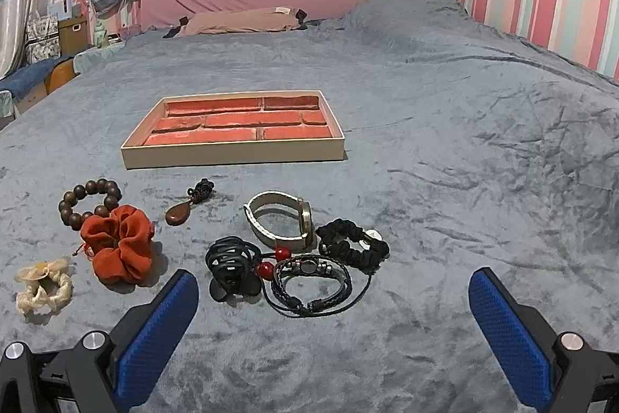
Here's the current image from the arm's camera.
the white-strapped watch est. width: 0.064 m
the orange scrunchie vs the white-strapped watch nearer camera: The orange scrunchie
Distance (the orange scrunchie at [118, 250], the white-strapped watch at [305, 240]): 0.184 m
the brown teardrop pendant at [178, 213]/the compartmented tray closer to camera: The brown teardrop pendant
